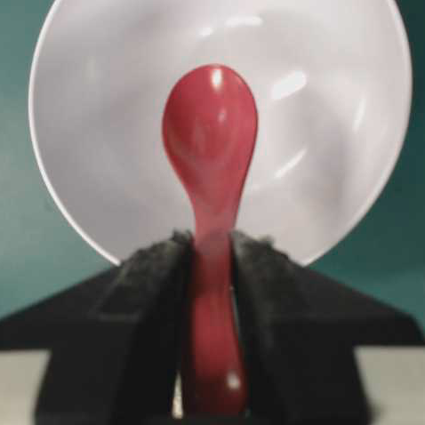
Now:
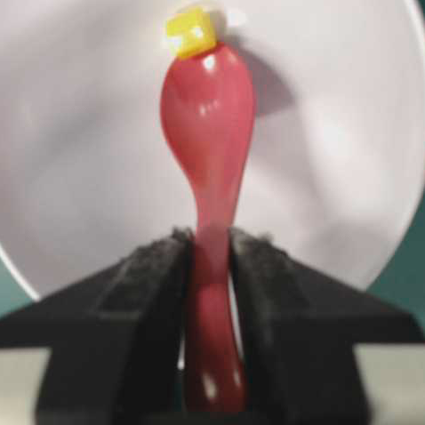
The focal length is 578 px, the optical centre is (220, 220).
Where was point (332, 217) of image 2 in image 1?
[341, 157]
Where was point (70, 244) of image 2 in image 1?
[115, 173]
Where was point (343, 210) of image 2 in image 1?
[351, 150]
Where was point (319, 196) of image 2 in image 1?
[331, 142]
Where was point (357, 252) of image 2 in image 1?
[361, 179]
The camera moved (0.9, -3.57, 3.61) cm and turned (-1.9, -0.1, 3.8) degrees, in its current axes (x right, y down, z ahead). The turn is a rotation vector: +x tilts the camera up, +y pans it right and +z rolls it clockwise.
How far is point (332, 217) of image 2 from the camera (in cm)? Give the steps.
Match in image 1: (341, 157)
Lens distortion: small
With the camera's turn undone = (341, 157) rotated by (1.9, 0.1, -3.8) degrees = (337, 130)
Parallax in y = 130 - 217 = -87 px
Pixels from centre = 130 - 220 = -90 px
Depth = (focal length × move down - pixels from centre × move ahead) / parallax = (578 × (-3.57) - (-90) × 3.61) / (-87) = (-2063.46 - (-324.9)) / (-87) = -1738.56 / (-87) = 20.0 cm
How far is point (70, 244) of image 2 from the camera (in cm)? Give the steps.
Match in image 1: (115, 173)
Lens distortion: small
With the camera's turn undone = (115, 173) rotated by (1.9, 0.1, -3.8) degrees = (112, 161)
Parallax in y = 161 - 244 = -83 px
Pixels from centre = 161 - 220 = -59 px
Depth = (focal length × move down - pixels from centre × move ahead) / parallax = (578 × (-3.57) - (-59) × 3.61) / (-83) = (-2063.46 - (-212.99)) / (-83) = -1850.47 / (-83) = 22.3 cm
